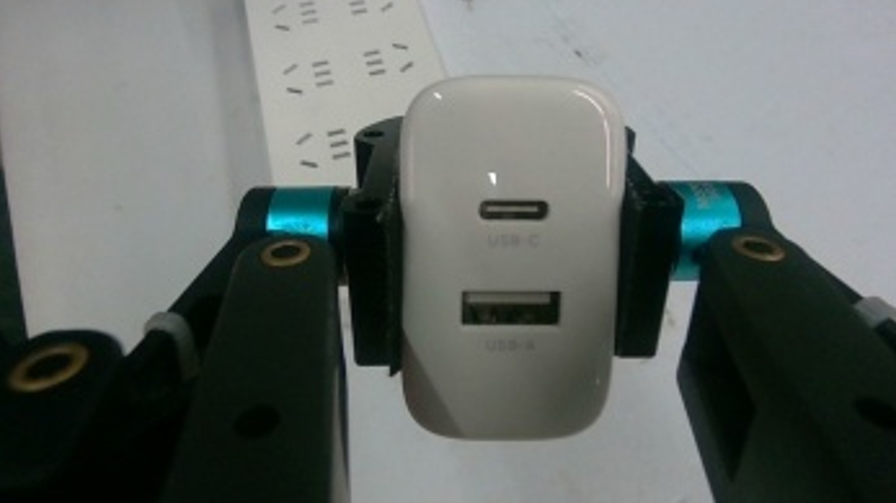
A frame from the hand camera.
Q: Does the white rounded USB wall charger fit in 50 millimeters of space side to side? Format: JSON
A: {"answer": true}
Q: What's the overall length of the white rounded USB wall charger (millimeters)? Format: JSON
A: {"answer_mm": 61}
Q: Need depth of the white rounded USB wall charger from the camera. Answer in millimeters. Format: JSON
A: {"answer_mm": 91}
